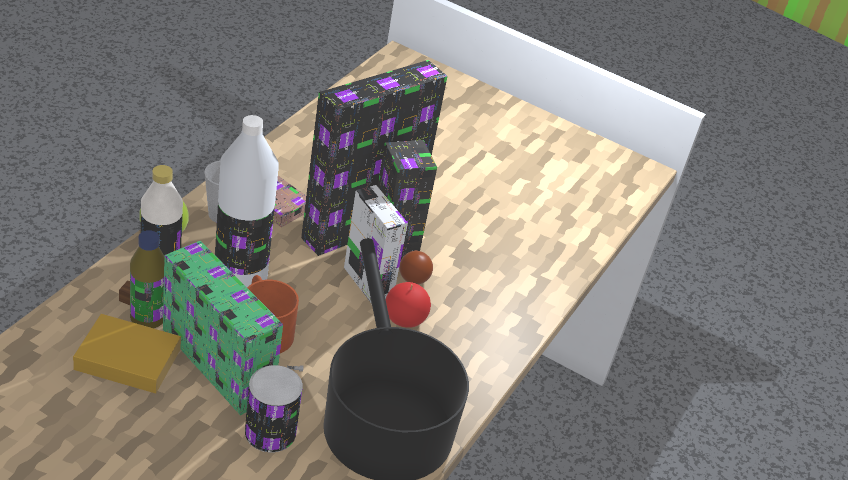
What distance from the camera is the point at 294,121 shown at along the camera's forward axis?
92.41 inches

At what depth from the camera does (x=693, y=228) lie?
333.2 cm

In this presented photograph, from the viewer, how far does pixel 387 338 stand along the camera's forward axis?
181.8 centimetres

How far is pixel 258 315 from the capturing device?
67.85 inches

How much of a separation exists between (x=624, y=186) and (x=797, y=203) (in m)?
1.328

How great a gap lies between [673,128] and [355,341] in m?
0.907

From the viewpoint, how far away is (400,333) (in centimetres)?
181.4

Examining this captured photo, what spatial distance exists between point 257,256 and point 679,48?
2483 mm

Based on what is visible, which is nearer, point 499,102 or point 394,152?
point 394,152

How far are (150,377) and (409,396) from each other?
1.268 feet

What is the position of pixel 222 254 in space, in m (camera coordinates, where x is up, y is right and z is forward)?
(-0.023, -0.319, 1.936)

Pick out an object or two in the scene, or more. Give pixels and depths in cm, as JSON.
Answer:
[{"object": "box", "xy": [382, 231], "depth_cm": 190.6}]

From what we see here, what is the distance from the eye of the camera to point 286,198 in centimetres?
213.1

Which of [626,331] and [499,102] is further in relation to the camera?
[626,331]

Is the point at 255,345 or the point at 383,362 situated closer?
the point at 255,345

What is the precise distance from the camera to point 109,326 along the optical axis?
1.835 meters

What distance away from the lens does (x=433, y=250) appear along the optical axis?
2.128m

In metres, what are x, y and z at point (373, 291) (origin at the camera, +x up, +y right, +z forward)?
(-0.078, -0.076, 1.845)
